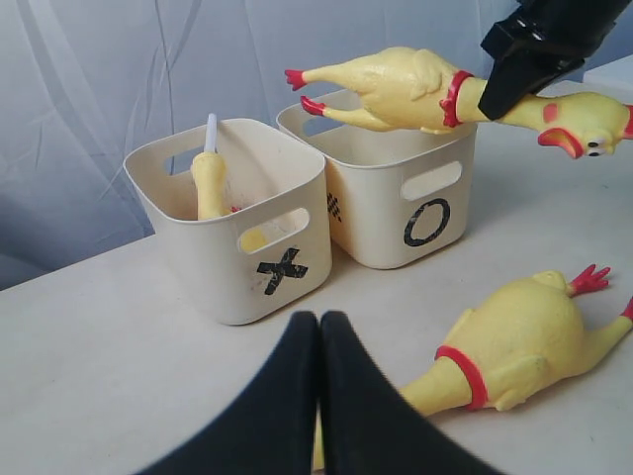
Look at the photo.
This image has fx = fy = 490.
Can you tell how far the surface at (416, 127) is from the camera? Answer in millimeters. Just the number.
488
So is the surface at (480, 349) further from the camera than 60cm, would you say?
No
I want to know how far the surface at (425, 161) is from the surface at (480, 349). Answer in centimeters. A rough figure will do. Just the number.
20
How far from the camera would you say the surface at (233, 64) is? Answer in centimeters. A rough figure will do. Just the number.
81
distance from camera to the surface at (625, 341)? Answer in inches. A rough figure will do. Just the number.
18
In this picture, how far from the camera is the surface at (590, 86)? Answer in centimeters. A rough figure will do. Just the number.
99
